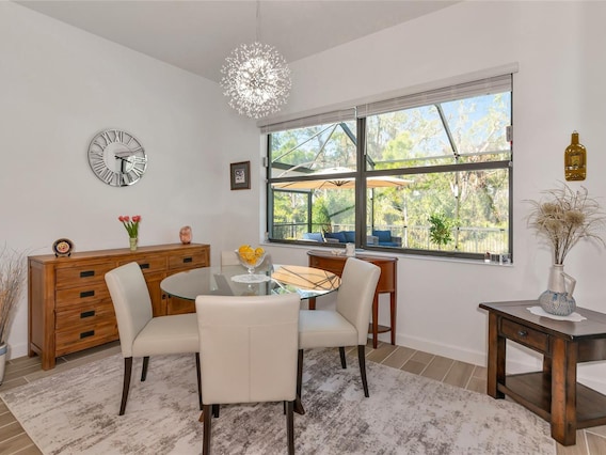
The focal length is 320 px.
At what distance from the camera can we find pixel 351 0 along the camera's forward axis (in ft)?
9.06

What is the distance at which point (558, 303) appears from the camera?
6.61ft

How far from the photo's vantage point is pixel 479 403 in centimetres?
214

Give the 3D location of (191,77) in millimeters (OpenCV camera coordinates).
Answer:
(-1442, -1931, 4132)

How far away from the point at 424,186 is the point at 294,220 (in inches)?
63.4

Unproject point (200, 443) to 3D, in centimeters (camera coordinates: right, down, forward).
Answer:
(-55, 115, 170)

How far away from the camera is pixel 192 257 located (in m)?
3.62

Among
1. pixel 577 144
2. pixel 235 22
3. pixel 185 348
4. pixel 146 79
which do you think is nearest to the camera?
pixel 185 348

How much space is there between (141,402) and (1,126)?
2.51m

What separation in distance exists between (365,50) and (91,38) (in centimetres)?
275

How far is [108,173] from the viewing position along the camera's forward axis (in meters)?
3.30

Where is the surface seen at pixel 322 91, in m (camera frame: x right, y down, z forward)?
(0.21, -1.51, 3.61)

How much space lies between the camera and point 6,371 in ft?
8.14

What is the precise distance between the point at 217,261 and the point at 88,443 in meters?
2.92

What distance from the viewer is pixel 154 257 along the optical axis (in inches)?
127

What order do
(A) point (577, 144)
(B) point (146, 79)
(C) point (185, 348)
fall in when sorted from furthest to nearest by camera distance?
(B) point (146, 79) → (A) point (577, 144) → (C) point (185, 348)

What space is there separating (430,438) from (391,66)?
3010 millimetres

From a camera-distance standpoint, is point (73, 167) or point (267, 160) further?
point (267, 160)

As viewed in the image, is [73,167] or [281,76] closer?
[281,76]

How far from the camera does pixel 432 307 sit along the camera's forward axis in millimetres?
2956

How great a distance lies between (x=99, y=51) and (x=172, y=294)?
287 centimetres

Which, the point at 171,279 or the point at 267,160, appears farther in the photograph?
the point at 267,160

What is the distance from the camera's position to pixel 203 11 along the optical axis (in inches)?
112
